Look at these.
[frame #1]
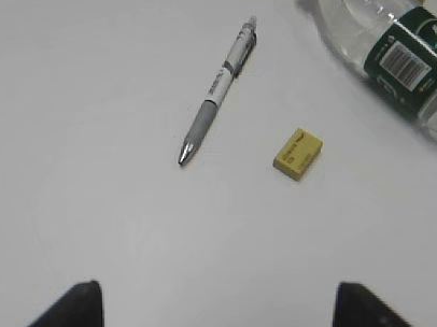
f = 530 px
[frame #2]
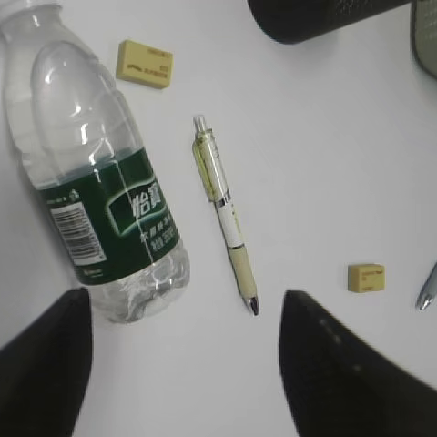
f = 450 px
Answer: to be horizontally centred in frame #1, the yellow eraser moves left.
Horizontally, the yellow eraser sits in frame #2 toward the left.
